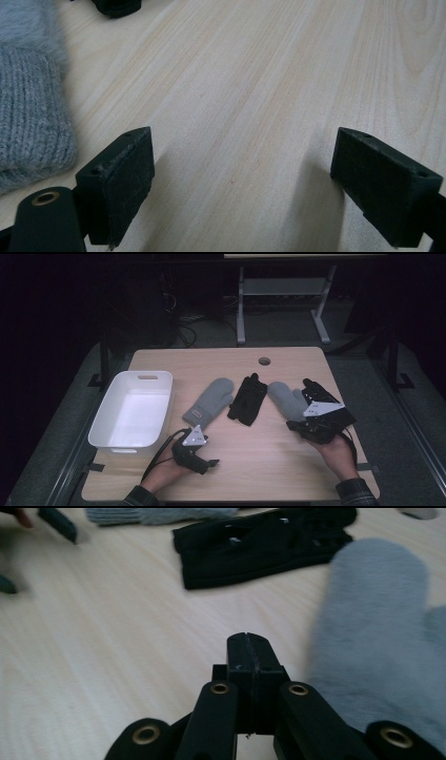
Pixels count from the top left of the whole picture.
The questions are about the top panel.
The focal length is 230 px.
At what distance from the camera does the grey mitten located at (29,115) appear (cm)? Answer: 9.3 cm
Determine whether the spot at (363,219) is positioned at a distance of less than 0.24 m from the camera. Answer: yep
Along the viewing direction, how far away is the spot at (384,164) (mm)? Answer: 66 mm
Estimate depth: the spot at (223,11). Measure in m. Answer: 0.159 m
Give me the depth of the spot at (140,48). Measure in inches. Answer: 5.6 in
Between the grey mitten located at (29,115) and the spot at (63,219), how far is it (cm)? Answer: 6.7 cm
